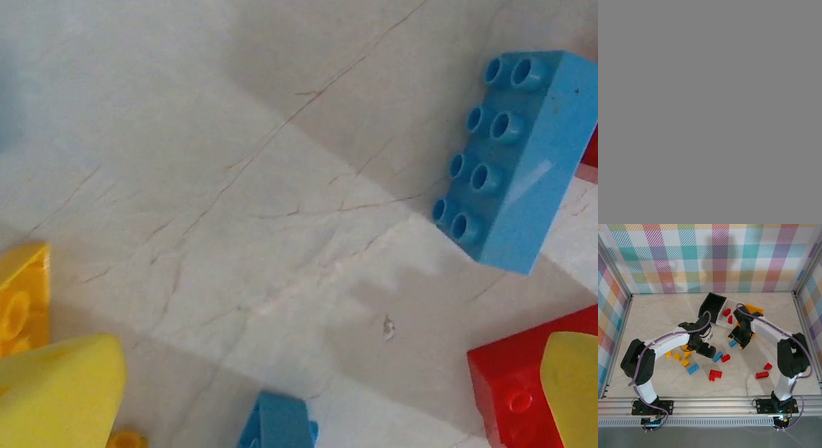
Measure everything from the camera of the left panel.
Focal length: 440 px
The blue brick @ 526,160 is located 0.08 m from the end effector's fingertips.
